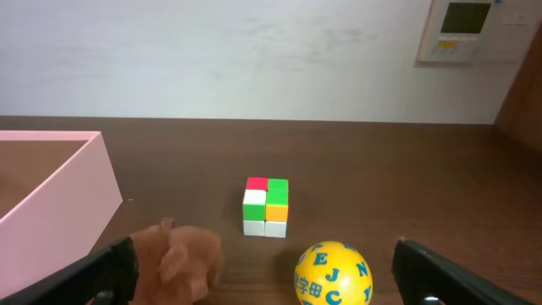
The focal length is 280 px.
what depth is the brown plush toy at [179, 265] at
Around 0.209 meters

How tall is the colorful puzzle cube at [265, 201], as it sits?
Around 0.051 meters

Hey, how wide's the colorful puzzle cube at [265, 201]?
Around 0.047 meters

